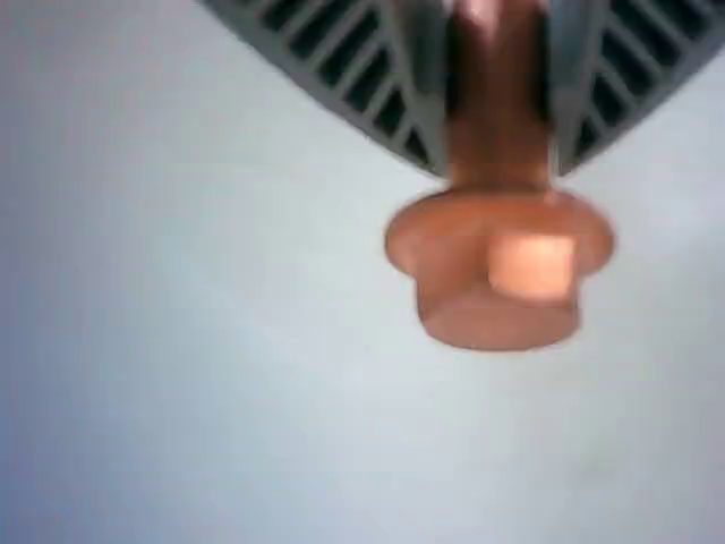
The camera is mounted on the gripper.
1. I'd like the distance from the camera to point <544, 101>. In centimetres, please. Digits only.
7.7
